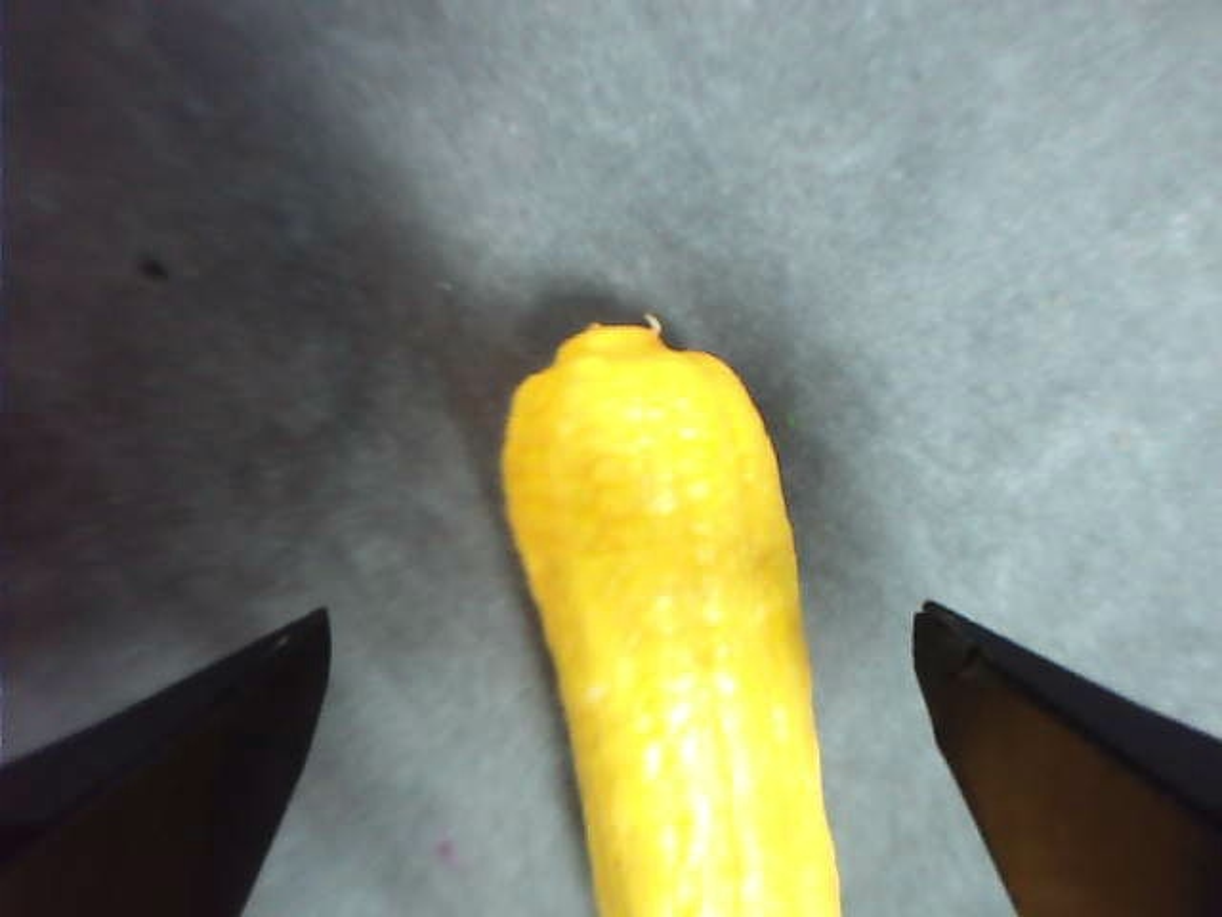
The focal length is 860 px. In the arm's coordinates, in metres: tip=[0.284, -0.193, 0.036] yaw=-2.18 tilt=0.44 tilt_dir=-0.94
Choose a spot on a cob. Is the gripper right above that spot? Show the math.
Cob: pixel (667, 631)
Going straight down, the gripper lands at: (625, 635)
Offset right in the image: about 0.005 m
Offset up in the image: about 0.001 m
Image right, in the arm's axes = (cos(yaw), sin(yaw)) = (cos(-2.18), sin(-2.18)) = (-0.572, -0.820)
Image up, in the arm's axes = (-sin(yaw), cos(yaw)) = (0.820, -0.572)
Move = offset right * image right + offset up * image up = 0.005 * (-0.572, -0.820) + 0.001 * (0.820, -0.572) = (-0.002, -0.005) m
Target = tip + move = (0.284, -0.193) + (-0.002, -0.005) = (0.282, -0.198) m
Length of the move = sqrt((-0.002)^2 + (-0.005)^2) = 0.005 m
Lined up (within 0.02 m)? 0.005 < 0.02, so yes
